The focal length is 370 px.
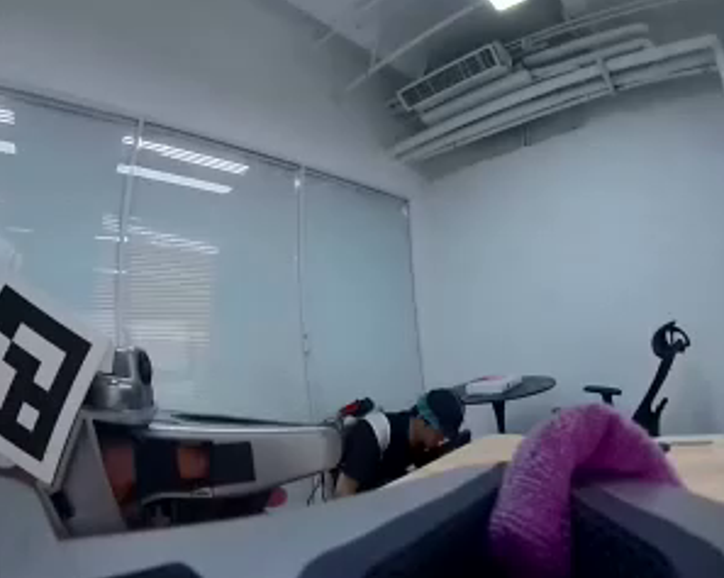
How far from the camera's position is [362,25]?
99.38 inches

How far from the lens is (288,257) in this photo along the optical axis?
2.61 meters

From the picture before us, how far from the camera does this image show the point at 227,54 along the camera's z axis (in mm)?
2387

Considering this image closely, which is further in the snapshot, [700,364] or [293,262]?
[293,262]

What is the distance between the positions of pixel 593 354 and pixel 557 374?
317 mm

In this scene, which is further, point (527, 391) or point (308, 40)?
point (308, 40)

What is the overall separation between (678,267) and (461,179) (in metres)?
1.98

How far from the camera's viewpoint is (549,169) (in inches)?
98.00

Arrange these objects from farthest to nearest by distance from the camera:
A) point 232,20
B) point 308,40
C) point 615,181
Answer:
point 308,40 > point 232,20 > point 615,181

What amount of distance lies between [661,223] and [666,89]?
1.05m

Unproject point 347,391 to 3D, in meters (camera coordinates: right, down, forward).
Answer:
(-0.125, 0.722, 2.715)

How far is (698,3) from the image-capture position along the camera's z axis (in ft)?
4.40

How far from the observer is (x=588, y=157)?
7.367ft

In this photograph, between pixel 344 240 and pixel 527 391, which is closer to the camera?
pixel 527 391

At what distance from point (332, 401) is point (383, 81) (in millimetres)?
2709

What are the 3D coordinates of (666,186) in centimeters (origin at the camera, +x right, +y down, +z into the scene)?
(193.5, -71.6, 179.5)

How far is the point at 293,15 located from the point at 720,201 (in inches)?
134.37

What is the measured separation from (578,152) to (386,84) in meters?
1.87

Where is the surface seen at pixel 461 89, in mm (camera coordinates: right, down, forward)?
(618, -1450, 2418)

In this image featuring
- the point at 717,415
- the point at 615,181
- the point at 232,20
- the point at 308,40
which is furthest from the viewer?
the point at 308,40

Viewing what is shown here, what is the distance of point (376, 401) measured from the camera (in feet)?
9.33

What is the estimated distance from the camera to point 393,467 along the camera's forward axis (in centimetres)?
160.5

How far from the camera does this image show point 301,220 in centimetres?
268.4
